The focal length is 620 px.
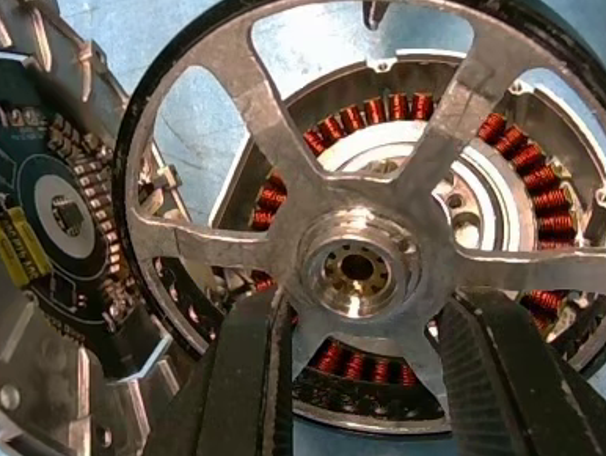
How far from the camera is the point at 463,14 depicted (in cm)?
7.9

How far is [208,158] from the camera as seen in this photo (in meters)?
0.204

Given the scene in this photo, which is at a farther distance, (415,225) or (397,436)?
(397,436)

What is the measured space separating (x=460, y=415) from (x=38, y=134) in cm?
9.6

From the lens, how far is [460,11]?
79mm

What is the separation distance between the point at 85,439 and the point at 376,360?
0.184 ft

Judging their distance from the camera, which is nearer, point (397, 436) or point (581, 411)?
point (581, 411)

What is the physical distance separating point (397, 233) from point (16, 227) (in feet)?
0.217

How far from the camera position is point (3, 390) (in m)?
0.087

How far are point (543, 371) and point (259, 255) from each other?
0.152 ft

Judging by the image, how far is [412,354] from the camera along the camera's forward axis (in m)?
0.102

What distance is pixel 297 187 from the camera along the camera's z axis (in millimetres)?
93

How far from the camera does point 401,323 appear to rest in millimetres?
99

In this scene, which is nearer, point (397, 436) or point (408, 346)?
point (408, 346)

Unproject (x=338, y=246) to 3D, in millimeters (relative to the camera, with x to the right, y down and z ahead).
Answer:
(5, 3, 91)

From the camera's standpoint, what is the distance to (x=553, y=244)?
129 millimetres

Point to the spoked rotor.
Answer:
(382, 173)

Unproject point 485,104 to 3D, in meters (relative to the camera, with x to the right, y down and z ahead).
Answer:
(0.025, -0.017, 0.084)
